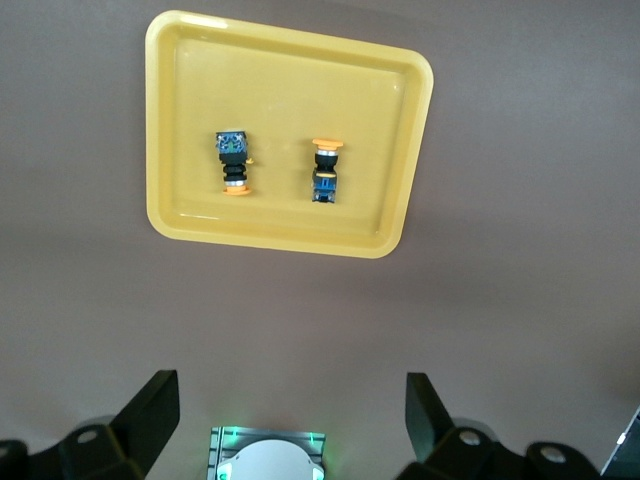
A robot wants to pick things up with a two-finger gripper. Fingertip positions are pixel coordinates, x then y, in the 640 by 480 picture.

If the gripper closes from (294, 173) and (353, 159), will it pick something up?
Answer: Yes

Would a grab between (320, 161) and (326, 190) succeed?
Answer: No

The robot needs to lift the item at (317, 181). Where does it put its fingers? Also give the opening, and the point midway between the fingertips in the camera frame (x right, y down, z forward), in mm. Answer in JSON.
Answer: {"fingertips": [[305, 169], [342, 171]], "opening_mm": 48, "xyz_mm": [2, -93, 510]}

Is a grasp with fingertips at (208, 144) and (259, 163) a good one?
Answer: Yes

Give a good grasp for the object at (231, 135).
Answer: [[215, 163], [260, 159]]

